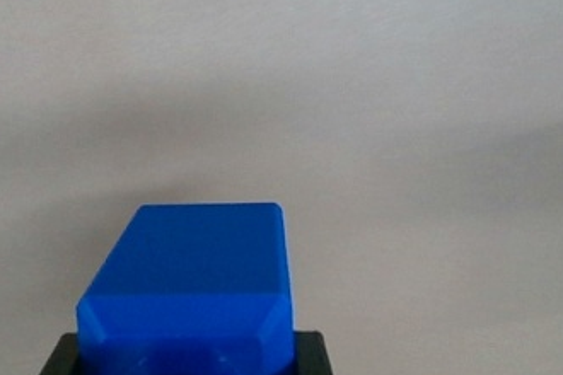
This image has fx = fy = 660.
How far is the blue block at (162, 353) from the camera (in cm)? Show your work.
Actual span ~ 4.5 cm
Endpoints: (83, 355), (293, 350)
Span in pixels = sqrt((293 - 83)**2 + (355 - 350)**2) = 210 px
Distance from the camera = focal length * actual span / span in pixels = 660 * 4.5 / 210 = 14.1 cm
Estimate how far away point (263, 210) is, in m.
0.200
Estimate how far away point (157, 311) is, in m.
0.142
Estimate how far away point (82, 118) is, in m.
0.336
